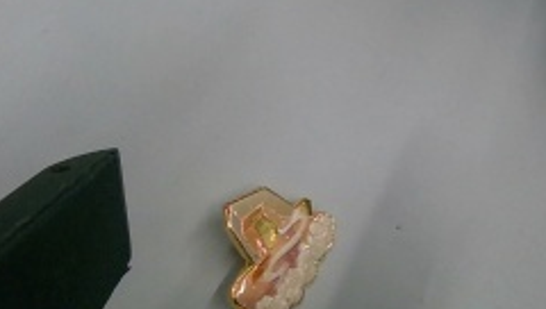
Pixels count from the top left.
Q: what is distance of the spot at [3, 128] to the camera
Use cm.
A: 14.8cm
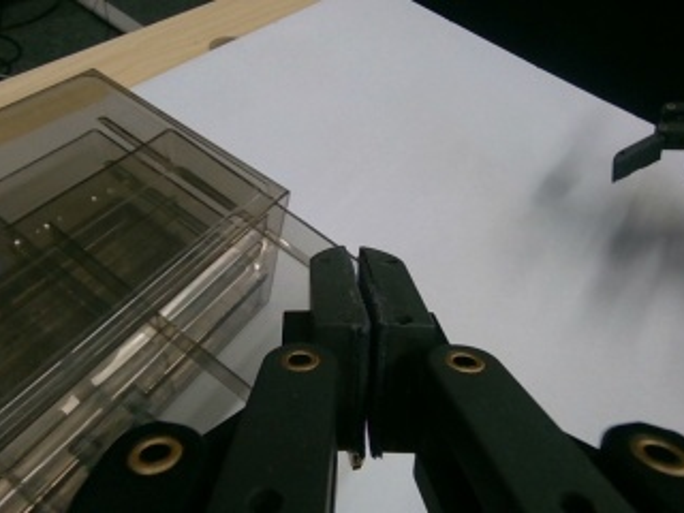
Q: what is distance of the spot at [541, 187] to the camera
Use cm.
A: 43.5cm
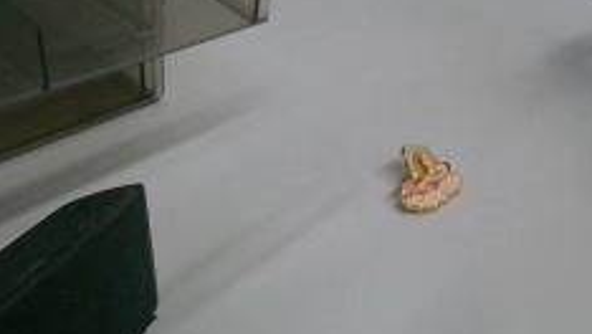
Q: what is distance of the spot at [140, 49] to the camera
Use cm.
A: 16.3cm
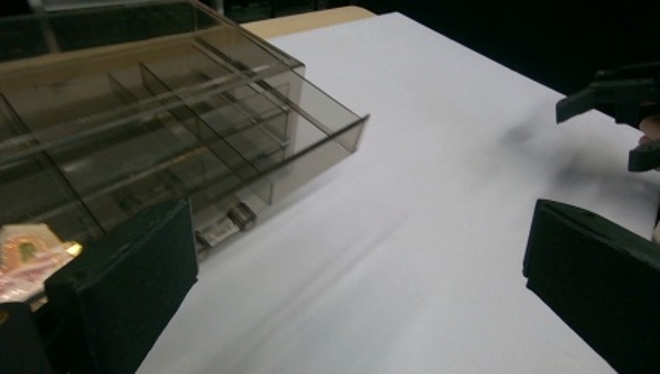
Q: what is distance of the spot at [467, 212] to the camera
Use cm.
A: 31.4cm
